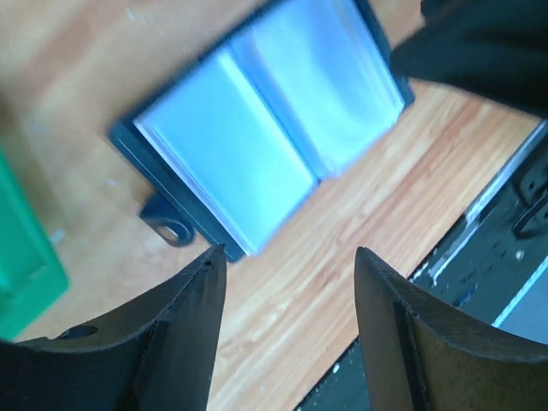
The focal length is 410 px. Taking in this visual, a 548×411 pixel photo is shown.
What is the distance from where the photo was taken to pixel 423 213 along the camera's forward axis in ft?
0.991

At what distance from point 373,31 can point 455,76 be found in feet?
0.267

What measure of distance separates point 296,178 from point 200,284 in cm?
14.1

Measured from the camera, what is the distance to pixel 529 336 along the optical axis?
1.310ft

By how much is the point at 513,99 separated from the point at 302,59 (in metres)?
0.109

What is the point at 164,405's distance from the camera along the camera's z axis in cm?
7.6

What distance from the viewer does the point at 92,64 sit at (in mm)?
195

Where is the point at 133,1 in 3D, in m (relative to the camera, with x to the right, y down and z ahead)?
(-0.066, -0.096, 0.194)

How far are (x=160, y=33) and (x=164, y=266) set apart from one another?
126mm

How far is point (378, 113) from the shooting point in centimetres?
24.6

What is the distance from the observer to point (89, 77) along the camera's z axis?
0.645ft

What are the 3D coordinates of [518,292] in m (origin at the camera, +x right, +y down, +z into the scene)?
(0.230, 0.082, 0.368)

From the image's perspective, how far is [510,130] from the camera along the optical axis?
1.025 ft

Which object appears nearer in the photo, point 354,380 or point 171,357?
point 171,357

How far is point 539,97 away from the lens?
15.3cm

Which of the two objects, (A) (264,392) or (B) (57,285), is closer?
(B) (57,285)

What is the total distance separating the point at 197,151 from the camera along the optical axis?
20.9cm

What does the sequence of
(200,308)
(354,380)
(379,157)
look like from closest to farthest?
(200,308)
(379,157)
(354,380)

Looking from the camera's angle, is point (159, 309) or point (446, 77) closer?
point (159, 309)

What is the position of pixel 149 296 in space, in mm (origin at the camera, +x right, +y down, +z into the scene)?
(-29, 21, 97)

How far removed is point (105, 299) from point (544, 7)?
24.3 cm

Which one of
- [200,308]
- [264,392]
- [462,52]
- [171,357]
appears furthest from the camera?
[264,392]

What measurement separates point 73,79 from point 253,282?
0.500 feet
